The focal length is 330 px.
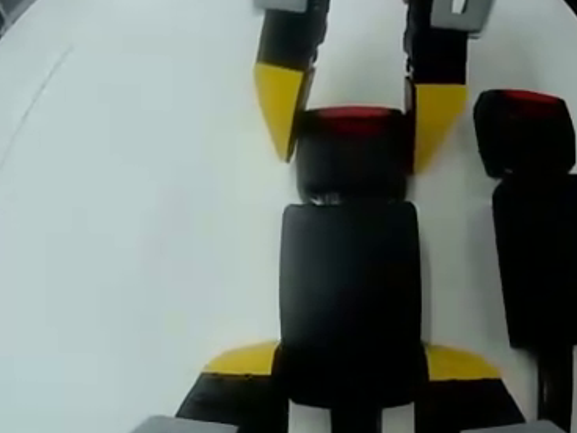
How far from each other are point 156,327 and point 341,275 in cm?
10.5

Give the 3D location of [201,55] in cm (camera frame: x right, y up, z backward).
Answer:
(-7.2, 12.2, -23.2)

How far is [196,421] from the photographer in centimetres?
6.7

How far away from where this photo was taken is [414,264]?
0.105m

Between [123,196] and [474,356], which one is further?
[123,196]

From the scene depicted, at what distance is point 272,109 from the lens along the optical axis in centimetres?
14.1

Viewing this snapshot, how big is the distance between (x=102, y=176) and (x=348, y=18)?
0.707 feet

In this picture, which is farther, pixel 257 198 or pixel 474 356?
pixel 257 198

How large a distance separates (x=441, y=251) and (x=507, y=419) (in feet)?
0.311

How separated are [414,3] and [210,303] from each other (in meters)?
0.162

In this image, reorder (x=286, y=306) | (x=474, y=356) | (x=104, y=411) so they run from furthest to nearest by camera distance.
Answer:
(x=104, y=411) > (x=286, y=306) > (x=474, y=356)

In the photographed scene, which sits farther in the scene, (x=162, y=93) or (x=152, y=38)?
(x=152, y=38)

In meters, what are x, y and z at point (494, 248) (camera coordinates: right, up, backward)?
(0.097, -0.017, -0.137)

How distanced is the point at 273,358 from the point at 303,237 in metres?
0.042

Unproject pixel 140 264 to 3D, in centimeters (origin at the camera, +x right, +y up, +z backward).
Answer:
(-8.2, -2.7, -17.0)

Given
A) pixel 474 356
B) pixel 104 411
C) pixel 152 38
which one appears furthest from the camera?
pixel 152 38

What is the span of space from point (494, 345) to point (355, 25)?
229mm

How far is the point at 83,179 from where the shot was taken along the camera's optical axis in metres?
0.206

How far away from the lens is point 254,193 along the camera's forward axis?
17.3cm

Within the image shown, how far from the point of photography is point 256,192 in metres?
0.173

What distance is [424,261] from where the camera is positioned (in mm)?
142

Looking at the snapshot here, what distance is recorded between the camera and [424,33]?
0.107m

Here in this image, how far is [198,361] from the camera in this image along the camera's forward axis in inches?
5.69
